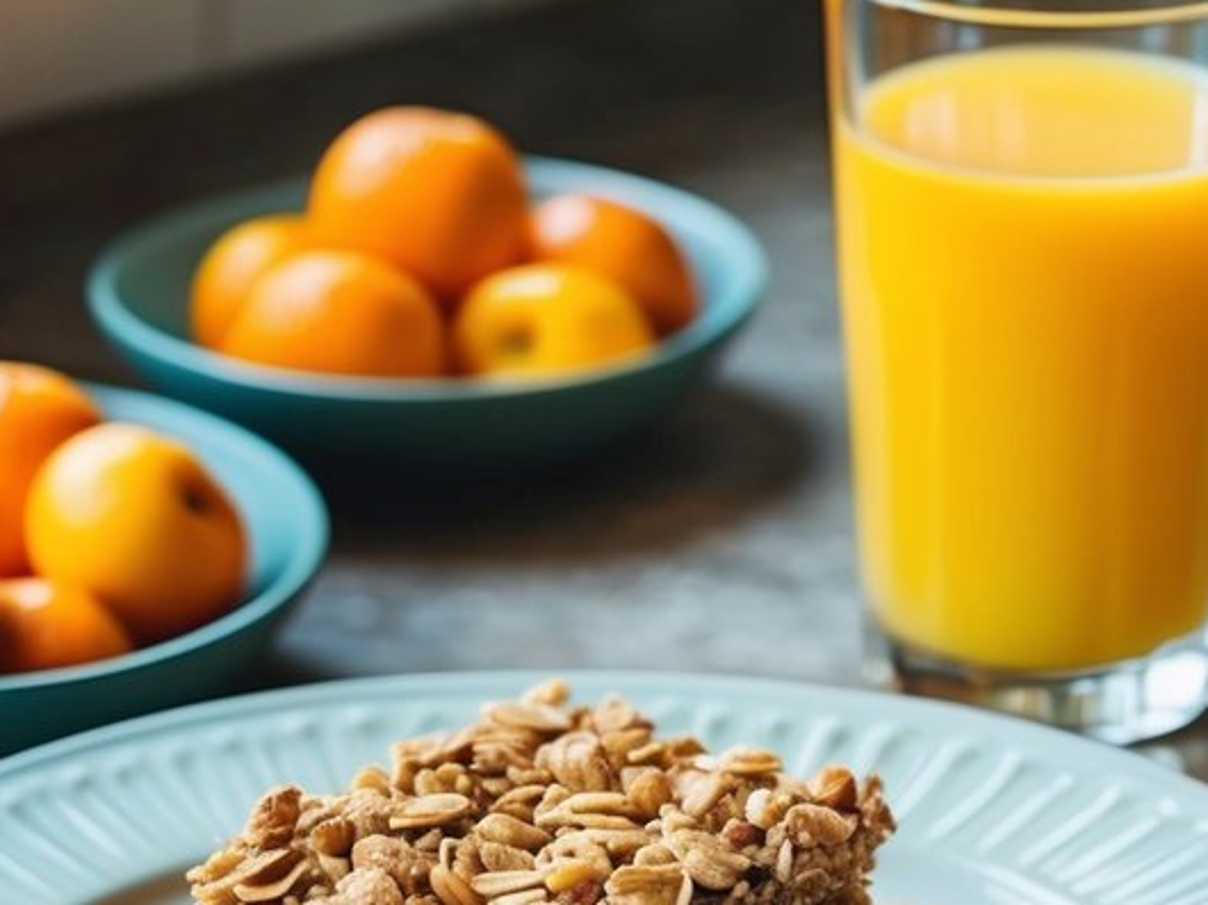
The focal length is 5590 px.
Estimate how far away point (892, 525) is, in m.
1.065
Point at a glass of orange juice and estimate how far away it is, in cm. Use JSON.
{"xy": [1051, 286], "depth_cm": 103.3}
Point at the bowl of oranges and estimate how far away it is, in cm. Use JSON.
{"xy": [434, 297], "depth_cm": 119.2}
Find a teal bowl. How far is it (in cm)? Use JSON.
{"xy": [425, 406], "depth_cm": 113.5}
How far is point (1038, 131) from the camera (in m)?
1.047
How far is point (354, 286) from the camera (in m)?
1.161
